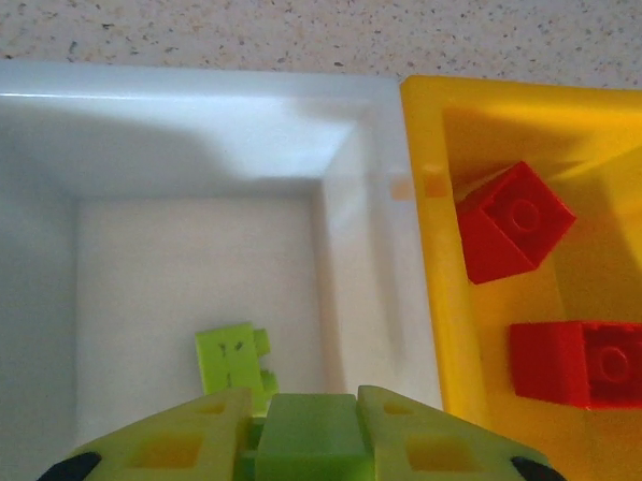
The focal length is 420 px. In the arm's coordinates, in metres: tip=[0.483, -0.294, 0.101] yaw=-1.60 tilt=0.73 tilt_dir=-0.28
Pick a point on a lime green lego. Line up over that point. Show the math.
Lime green lego: at (312, 462)
Spot straight below the gripper: (303, 410)
Gap right in the picture ≈ -0.004 m
Gap up in the picture ≈ -0.004 m
Picture right, in the arm's axes = (cos(yaw), sin(yaw)) = (cos(-1.60), sin(-1.60)) = (-0.029, -1.000)
Picture up, in the arm's axes = (-sin(yaw), cos(yaw)) = (1.000, -0.029)
Move = gap right × picture right + gap up × picture up = -0.004 × (-0.029, -1.000) + (-0.004) × (1.000, -0.029) = (-0.004, 0.004) m
New position = tip + move = (0.483, -0.294) + (-0.004, 0.004) = (0.479, -0.290) m
Length of the move = √((-0.004)² + 0.004²) = 0.006 m
Lined up before the move (within 0.02 m)? 0.006 < 0.02, so yes
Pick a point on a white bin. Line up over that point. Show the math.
White bin: at (168, 140)
Spot straight below the gripper: (303, 410)
Gap right in the picture ≈ -0.037 m
Gap up in the picture ≈ 0.076 m
Picture right, in the arm's axes = (cos(yaw), sin(yaw)) = (cos(-1.60), sin(-1.60)) = (-0.029, -1.000)
Picture up, in the arm's axes = (-sin(yaw), cos(yaw)) = (1.000, -0.029)
Move = gap right × picture right + gap up × picture up = -0.037 × (-0.029, -1.000) + 0.076 × (1.000, -0.029) = (0.077, 0.035) m
New position = tip + move = (0.483, -0.294) + (0.077, 0.035) = (0.560, -0.259) m
Length of the move = √(0.077² + 0.035²) = 0.085 m
Lined up before the move (within 0.02 m)? 0.085 ≥ 0.02, so no
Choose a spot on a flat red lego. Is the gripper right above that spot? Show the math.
Flat red lego: at (584, 365)
Spot straight below the gripper: (303, 410)
Gap right in the picture ≈ 0.112 m
Gap up in the picture ≈ 0.009 m
Picture right, in the arm's axes = (cos(yaw), sin(yaw)) = (cos(-1.60), sin(-1.60)) = (-0.029, -1.000)
Picture up, in the arm's axes = (-sin(yaw), cos(yaw)) = (1.000, -0.029)
Move = gap right × picture right + gap up × picture up = 0.112 × (-0.029, -1.000) + 0.009 × (1.000, -0.029) = (0.006, -0.112) m
New position = tip + move = (0.483, -0.294) + (0.006, -0.112) = (0.489, -0.406) m
Length of the move = √(0.006² + (-0.112)²) = 0.112 m
Lined up (within 0.02 m)? 0.112 ≥ 0.02, so no
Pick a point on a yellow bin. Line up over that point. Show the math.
Yellow bin: at (432, 268)
Spot straight below the gripper: (303, 410)
Gap right in the picture ≈ 0.036 m
Gap up in the picture ≈ 0.034 m
Picture right, in the arm's axes = (cos(yaw), sin(yaw)) = (cos(-1.60), sin(-1.60)) = (-0.029, -1.000)
Picture up, in the arm's axes = (-sin(yaw), cos(yaw)) = (1.000, -0.029)
Move = gap right × picture right + gap up × picture up = 0.036 × (-0.029, -1.000) + 0.034 × (1.000, -0.029) = (0.033, -0.037) m
New position = tip + move = (0.483, -0.294) + (0.033, -0.037) = (0.516, -0.331) m
Length of the move = √(0.033² + (-0.037)²) = 0.050 m
Lined up before the move (within 0.02 m)? 0.050 ≥ 0.02, so no
